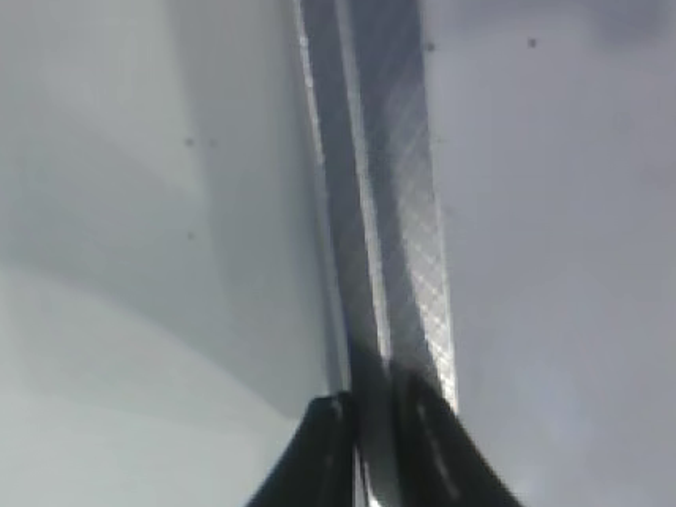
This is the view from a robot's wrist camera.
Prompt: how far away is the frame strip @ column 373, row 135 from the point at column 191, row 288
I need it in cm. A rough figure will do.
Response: It's about 4cm.

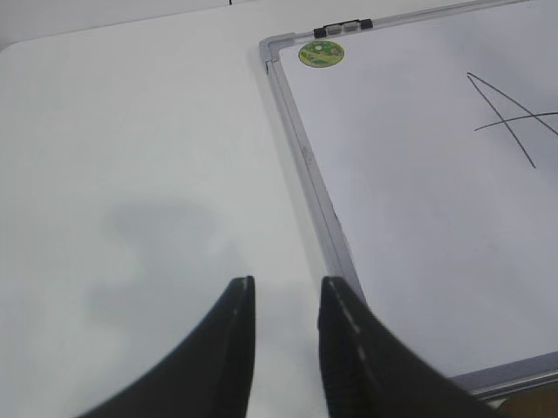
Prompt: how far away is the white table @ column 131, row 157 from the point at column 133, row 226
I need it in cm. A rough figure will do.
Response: It's about 9cm.

